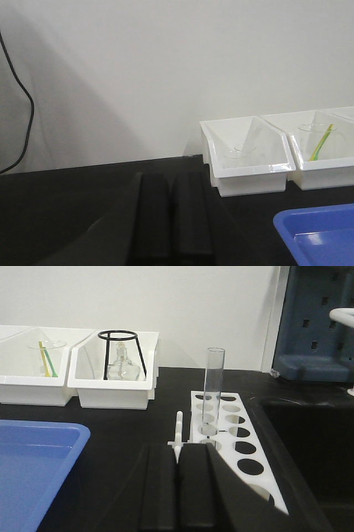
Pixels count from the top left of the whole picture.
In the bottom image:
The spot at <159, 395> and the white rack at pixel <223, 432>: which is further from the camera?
The spot at <159, 395>
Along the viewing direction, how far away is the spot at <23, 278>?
70.6 cm
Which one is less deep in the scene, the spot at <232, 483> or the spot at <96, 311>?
The spot at <232, 483>
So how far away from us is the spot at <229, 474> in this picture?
9.0 cm
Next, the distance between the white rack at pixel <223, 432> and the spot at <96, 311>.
56.7 cm
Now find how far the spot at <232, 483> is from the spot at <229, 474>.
0.6 cm
